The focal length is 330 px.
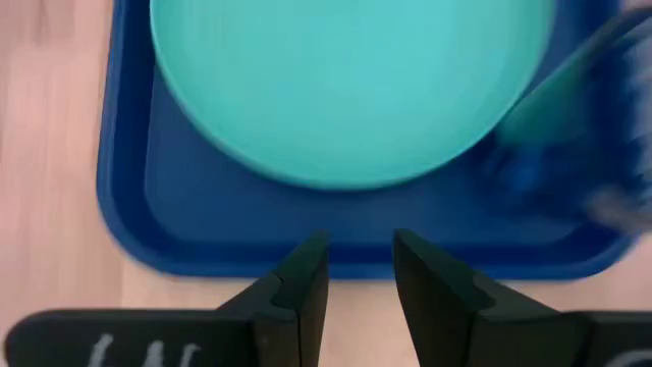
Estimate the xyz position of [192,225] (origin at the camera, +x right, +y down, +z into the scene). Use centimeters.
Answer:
(-9.6, 3.0, 23.2)

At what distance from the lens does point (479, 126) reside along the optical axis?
0.224 m

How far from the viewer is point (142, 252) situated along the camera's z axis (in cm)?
21.1

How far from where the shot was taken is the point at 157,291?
8.96 inches

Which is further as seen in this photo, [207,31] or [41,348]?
[207,31]

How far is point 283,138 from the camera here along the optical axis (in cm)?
22.5

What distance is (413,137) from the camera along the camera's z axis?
22.6cm

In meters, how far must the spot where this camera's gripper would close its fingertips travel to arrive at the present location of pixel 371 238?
0.126

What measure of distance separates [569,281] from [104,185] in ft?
1.062

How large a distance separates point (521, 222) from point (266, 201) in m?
0.184

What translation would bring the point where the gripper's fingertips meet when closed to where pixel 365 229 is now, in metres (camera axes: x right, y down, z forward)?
(0.016, 0.014, 0.123)

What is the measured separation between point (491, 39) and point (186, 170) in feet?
0.796

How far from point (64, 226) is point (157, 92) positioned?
0.120 metres

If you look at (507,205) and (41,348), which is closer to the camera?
(41,348)

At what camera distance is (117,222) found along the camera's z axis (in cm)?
21.1

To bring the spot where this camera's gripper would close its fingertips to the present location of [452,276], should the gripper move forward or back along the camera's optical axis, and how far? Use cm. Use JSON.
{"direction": "back", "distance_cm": 3.9}

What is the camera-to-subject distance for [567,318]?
0.037 m

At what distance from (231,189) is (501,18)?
0.233 metres

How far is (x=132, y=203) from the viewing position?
224 millimetres

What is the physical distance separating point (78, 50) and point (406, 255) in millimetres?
306

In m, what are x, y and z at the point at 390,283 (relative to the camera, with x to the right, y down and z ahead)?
(0.044, 0.069, 0.226)

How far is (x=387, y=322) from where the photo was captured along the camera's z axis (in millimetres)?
223

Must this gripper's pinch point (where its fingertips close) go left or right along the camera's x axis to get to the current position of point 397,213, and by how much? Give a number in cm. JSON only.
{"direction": "right", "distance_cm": 4.0}

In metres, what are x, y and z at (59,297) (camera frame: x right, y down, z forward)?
(-0.189, 0.080, 0.229)
